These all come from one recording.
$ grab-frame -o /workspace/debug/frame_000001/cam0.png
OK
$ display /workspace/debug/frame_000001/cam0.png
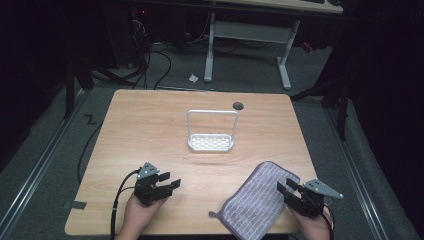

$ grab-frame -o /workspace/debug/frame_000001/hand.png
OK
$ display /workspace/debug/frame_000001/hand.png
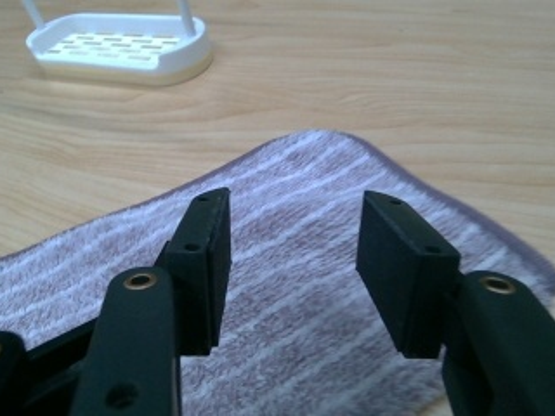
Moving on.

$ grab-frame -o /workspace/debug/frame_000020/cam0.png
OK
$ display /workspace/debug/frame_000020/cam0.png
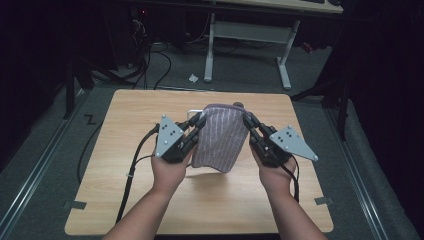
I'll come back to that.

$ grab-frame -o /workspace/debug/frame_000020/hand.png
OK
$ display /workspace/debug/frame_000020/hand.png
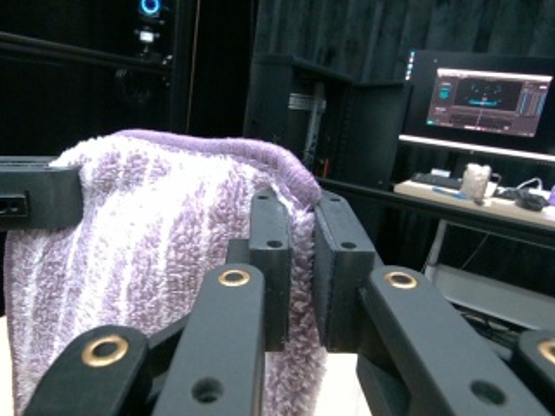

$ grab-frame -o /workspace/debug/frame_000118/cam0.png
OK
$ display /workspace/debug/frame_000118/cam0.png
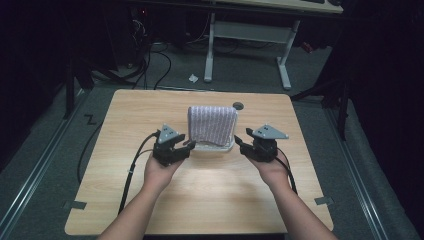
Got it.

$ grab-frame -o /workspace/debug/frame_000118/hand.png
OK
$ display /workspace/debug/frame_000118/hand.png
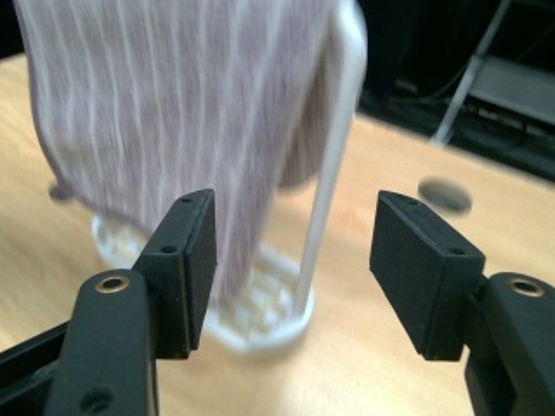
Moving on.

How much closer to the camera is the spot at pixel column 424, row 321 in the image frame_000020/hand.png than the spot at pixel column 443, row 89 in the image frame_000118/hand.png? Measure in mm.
1748
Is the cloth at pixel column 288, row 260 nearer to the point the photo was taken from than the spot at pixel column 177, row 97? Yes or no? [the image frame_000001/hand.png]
yes
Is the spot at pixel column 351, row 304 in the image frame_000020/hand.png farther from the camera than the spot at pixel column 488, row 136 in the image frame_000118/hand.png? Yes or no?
no
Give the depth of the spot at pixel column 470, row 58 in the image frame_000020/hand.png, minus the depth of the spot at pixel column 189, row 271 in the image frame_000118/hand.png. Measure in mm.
1353
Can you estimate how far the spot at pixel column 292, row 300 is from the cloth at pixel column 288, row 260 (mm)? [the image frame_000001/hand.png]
19
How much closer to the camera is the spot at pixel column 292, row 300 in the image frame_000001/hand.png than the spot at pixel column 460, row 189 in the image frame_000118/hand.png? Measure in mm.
213
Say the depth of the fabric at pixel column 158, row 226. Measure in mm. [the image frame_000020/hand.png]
130
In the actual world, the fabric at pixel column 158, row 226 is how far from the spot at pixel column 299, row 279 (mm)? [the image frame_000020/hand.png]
58
